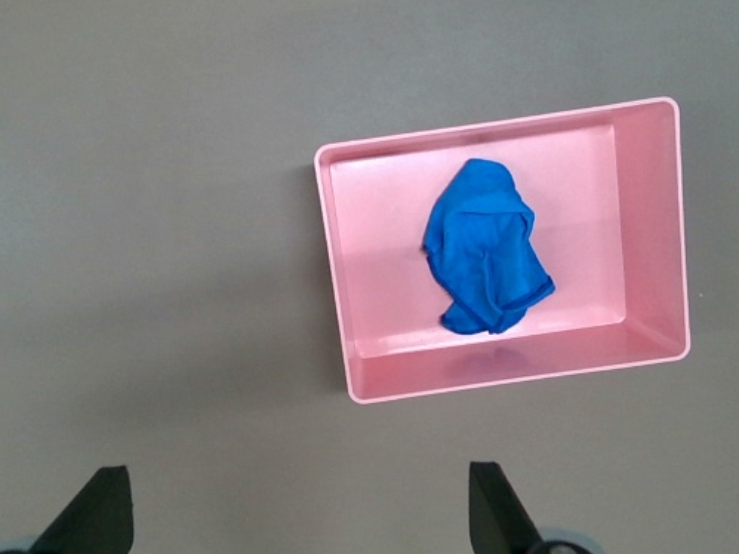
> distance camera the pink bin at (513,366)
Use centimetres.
57.7 cm.
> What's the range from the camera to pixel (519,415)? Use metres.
0.658 m.
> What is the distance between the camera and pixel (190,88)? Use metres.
0.576 m.
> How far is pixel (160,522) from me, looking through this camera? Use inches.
26.0 in.
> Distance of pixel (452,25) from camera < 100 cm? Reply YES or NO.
YES.
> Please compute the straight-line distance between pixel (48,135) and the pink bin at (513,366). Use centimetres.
53.4 cm.
